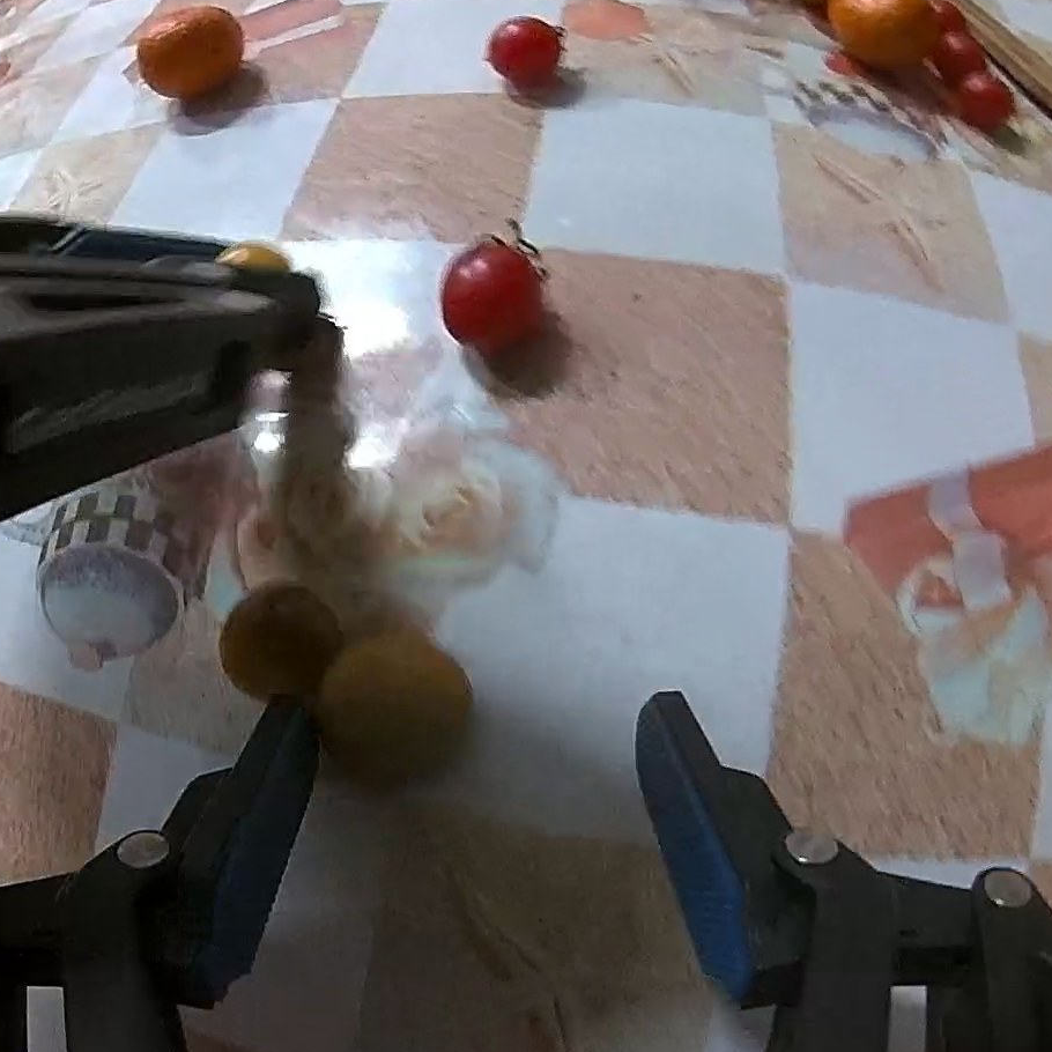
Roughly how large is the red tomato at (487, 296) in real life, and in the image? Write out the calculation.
Actual size ≈ 2.3 cm
Edges: (443, 319), (539, 271)
Apparent size = sqrt((539 - 443)^2 + (319 - 271)^2) = 107 px
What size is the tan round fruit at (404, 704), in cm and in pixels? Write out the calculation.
Actual size ≈ 2.6 cm
Edges: (321, 732), (469, 683)
Apparent size = sqrt((469 - 321)^2 + (732 - 683)^2) = 156 px
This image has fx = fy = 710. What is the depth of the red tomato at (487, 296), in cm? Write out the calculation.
Distance from the camera = focal length * actual size / apparent size = 710 * 2.3 / 107 = 15.3 cm
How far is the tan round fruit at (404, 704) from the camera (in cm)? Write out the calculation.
Distance from the camera = focal length * actual size / apparent size = 710 * 2.6 / 156 = 11.8 cm
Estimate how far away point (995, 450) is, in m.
0.131
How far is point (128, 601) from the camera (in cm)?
14.8
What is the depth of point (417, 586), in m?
0.140
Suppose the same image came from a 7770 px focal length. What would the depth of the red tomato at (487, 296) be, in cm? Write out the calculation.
Distance from the camera = focal length * actual size / apparent size = 7770 * 2.3 / 107 = 167.0 cm
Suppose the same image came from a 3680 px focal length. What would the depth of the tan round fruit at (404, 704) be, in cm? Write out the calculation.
Distance from the camera = focal length * actual size / apparent size = 3680 * 2.6 / 156 = 61.3 cm
